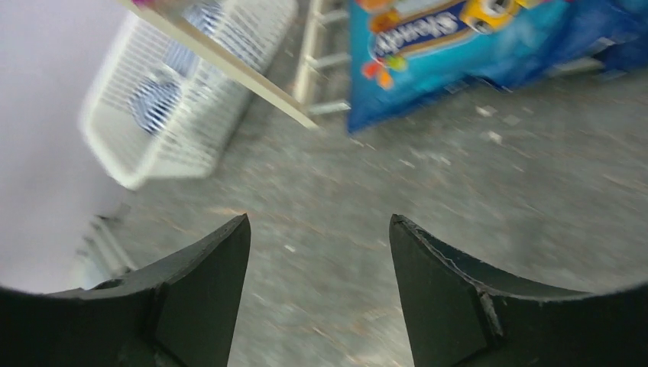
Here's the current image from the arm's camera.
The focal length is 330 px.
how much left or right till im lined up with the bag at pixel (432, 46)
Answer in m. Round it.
0.09 right
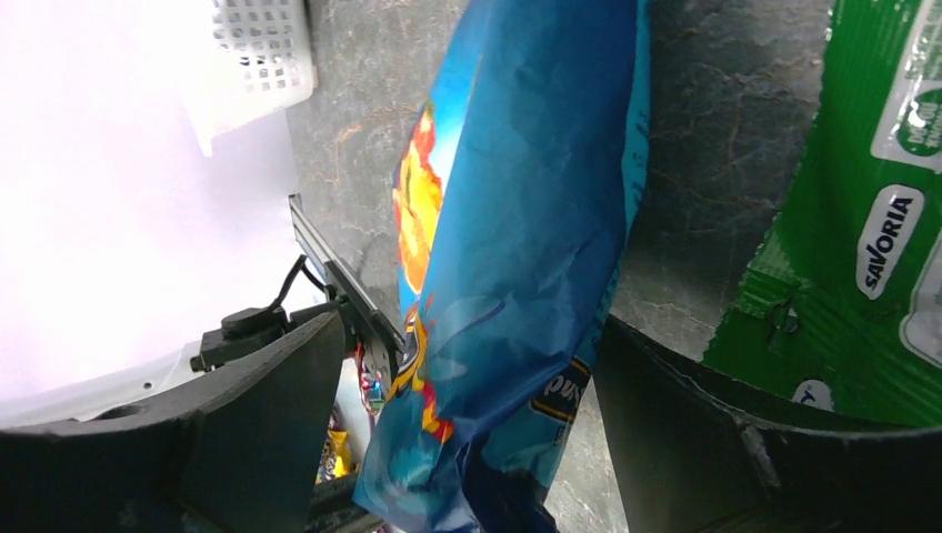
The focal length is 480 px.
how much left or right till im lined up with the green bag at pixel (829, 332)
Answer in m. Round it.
0.08 right
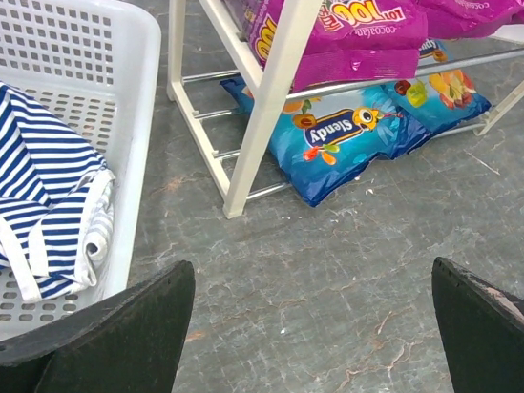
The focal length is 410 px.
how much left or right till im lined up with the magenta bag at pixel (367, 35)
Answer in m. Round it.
0.04 right
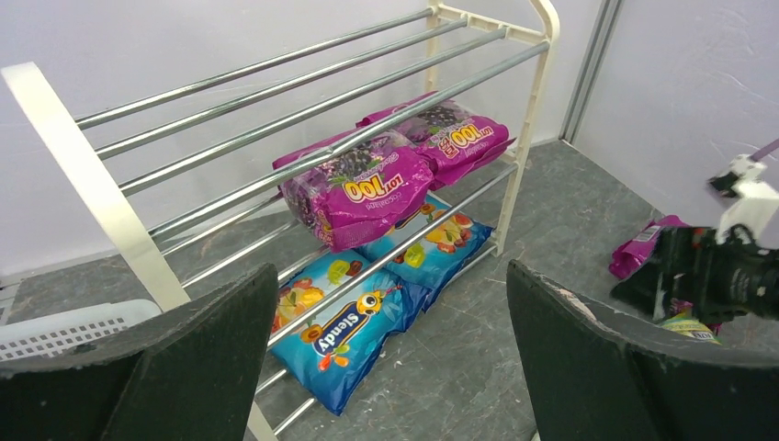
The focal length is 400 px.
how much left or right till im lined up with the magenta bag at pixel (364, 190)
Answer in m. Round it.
0.03 left
